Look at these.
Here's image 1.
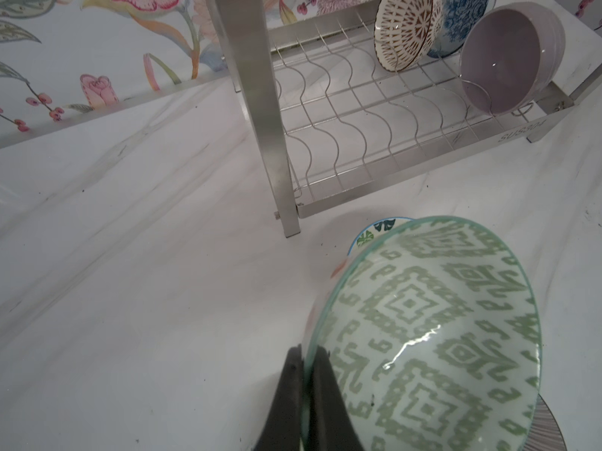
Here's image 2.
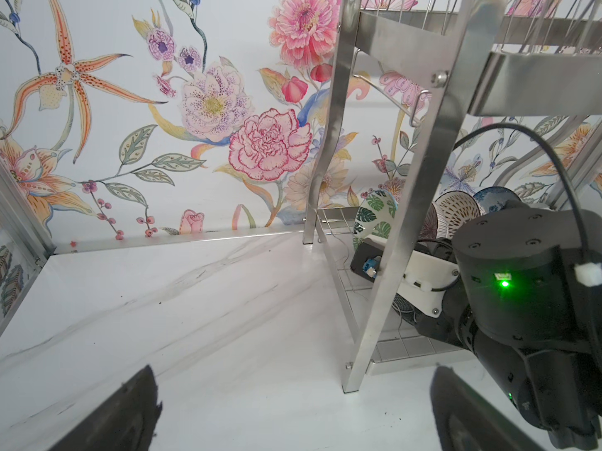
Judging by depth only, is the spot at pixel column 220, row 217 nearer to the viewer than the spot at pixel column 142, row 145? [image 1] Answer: yes
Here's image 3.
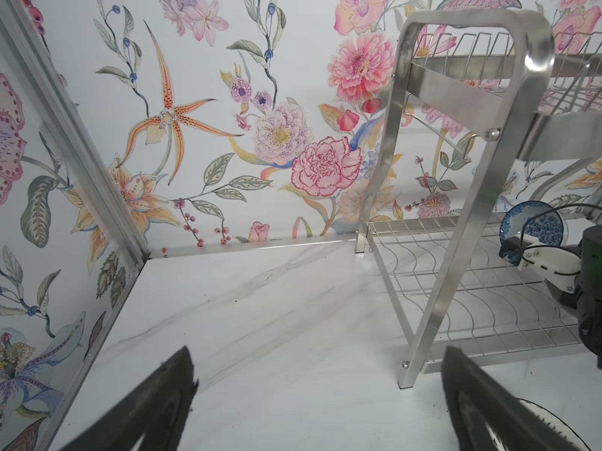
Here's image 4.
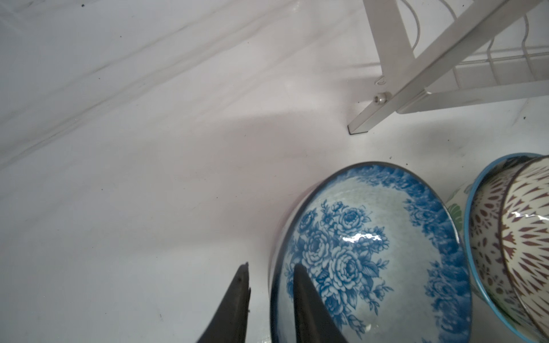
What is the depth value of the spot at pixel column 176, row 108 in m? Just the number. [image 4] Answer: 0.191
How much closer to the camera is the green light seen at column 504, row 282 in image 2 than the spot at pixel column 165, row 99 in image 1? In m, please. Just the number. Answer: 0.277
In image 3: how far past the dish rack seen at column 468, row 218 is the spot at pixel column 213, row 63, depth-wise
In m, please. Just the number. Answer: 0.235
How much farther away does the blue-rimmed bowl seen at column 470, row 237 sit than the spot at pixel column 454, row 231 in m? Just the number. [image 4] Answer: 0.020
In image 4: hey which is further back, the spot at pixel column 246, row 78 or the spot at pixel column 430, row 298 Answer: spot at pixel column 246, row 78
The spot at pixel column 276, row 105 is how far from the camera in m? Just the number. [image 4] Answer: 0.197
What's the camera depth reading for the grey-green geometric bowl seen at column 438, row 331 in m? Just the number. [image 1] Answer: 0.144
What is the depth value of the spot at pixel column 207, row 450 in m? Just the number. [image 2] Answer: 0.309
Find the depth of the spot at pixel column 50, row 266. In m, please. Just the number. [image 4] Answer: 0.160
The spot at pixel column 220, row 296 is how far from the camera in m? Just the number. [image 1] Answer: 0.313
